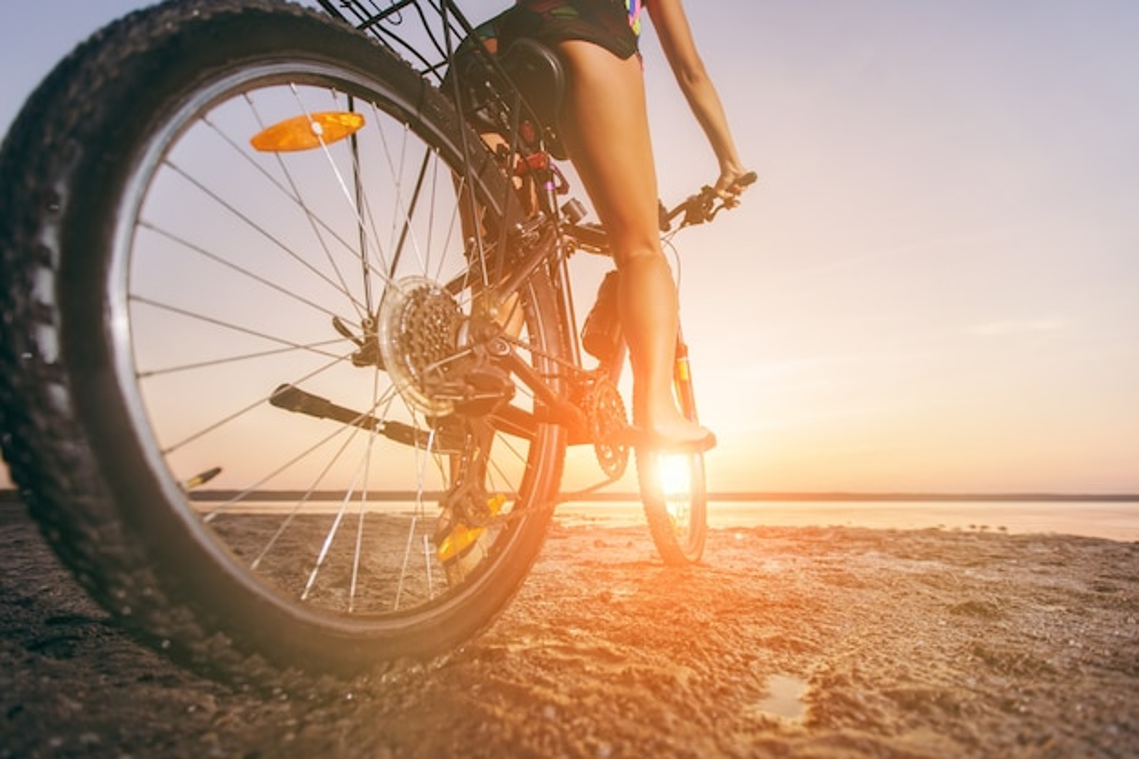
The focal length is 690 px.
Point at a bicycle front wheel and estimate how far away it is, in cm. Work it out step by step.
Pixel: (675, 485)
Endpoints: (675, 563), (679, 335)
Size in pixels = sqrt((679 - 675)**2 + (563 - 335)**2) = 228 px
True size ~ 61.0 cm
Distance from the camera = focal length * true size / size in pixels = 690 * 61.0 / 228 = 184.6 cm
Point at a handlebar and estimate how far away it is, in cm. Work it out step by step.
Pixel: (701, 206)
Endpoints: (661, 224), (755, 179)
Size in pixels = sqrt((755 - 661)**2 + (224 - 179)**2) = 104 px
True size ~ 23.0 cm
Distance from the camera = focal length * true size / size in pixels = 690 * 23.0 / 104 = 152.6 cm
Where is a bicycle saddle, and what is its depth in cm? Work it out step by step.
Pixel: (539, 86)
Endpoints: (521, 39), (564, 157)
Size in pixels = sqrt((564 - 521)**2 + (157 - 39)**2) = 126 px
True size ~ 18.8 cm
Distance from the camera = focal length * true size / size in pixels = 690 * 18.8 / 126 = 103.0 cm
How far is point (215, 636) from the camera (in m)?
0.619
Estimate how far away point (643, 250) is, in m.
1.137
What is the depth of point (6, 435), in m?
0.567
